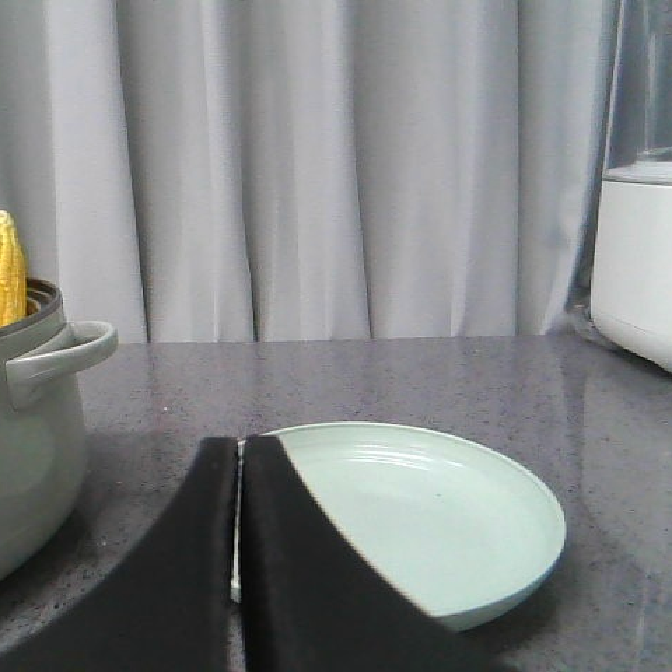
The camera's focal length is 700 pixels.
[request] The bare white plate seen at (x=461, y=528) would linger in the frame longest under a pan in which direction, left or right?
[reply] Right
[request] Which thirds line would the bare white plate seen at (x=461, y=528) have to cross the centre of the frame to reach: right or left?
[reply] Left
